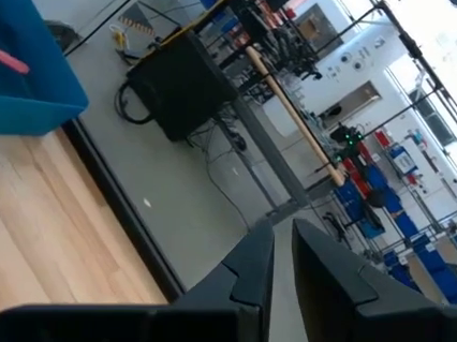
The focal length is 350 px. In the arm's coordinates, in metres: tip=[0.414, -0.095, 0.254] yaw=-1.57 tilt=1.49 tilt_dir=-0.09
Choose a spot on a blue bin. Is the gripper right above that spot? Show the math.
Blue bin: at (15, 104)
Spot straight below the gripper: below the image
Gap right in the image: about -0.133 m
Gap up in the image: about 0.228 m
Image right, in the arm's axes = (cos(yaw), sin(yaw)) = (cos(-1.57), sin(-1.57)) = (0.001, -1.000)
Image up, in the arm's axes = (-sin(yaw), cos(yaw)) = (1.000, 0.001)
Move = gap right * image right + gap up * image up = -0.133 * (0.001, -1.000) + 0.228 * (1.000, 0.001) = (0.228, 0.133) m
Target = tip + move = (0.414, -0.095) + (0.228, 0.133) = (0.642, 0.038) m
Length of the move = sqrt(0.228^2 + 0.133^2) = 0.264 m
Lined up (within 0.02 m)? 0.264 >= 0.02, so no
